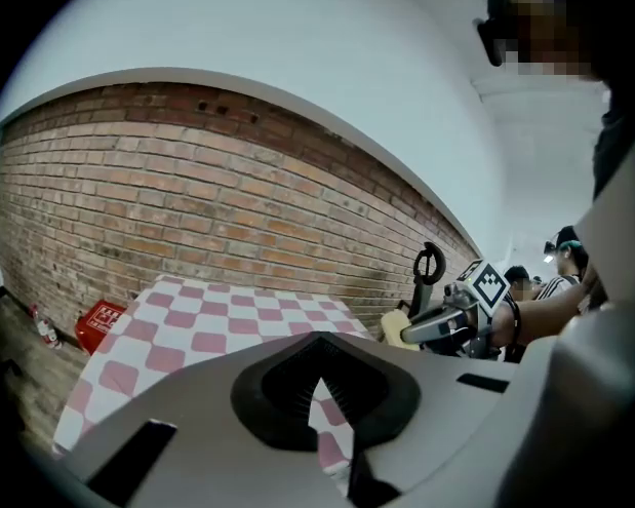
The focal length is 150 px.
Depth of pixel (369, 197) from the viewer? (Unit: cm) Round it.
68 cm.
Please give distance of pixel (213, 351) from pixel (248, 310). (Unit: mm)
192 mm.
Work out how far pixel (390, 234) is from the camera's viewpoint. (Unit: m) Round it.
0.80 m.
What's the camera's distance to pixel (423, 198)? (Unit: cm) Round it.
81 cm.
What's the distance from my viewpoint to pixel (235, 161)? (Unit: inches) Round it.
18 in.
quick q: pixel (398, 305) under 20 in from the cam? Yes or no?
No.
